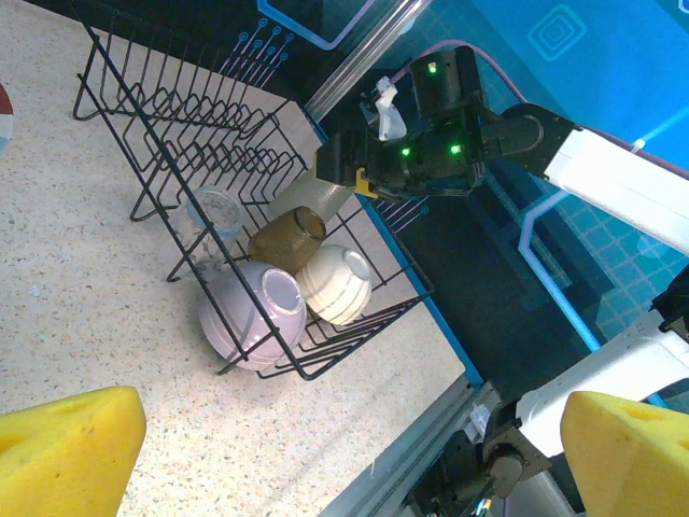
Q1. I'd like the distance from the camera to pixel 429,371. (Unit: centimetres) A rough figure will do. Return JSON.
A1. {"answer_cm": 71}

Q2. What is the depth value of pixel 495,399? (Unit: centimetres) A rough figure will do. Return JSON.
A2. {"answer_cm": 83}

Q3. If I drew a straight line from pixel 224,266 to pixel 430,83, how long would it be? (Unit: centimetres) A rough figure will do. Return JSON.
A3. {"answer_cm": 31}

Q4. How far away from the viewer does pixel 143,170 sit? (Unit: centimetres) A rough figure will do. Return JSON.
A4. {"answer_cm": 47}

Q5. Let me know how far beyond pixel 244,396 pixel 476,327 sits along the viewing direction. (Unit: centimetres) A rough figure will do. Return JSON.
A5. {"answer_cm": 44}

Q6. Not the pixel distance, the real one: how far is pixel 429,371 from pixel 495,399? (Unit: centimetres) A rough figure will do. Return JSON.
A6. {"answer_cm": 21}

Q7. Report the point-to-point distance between pixel 244,396 and pixel 143,170. (Unit: centimetres) A rough figure will do. Return JSON.
A7. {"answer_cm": 27}

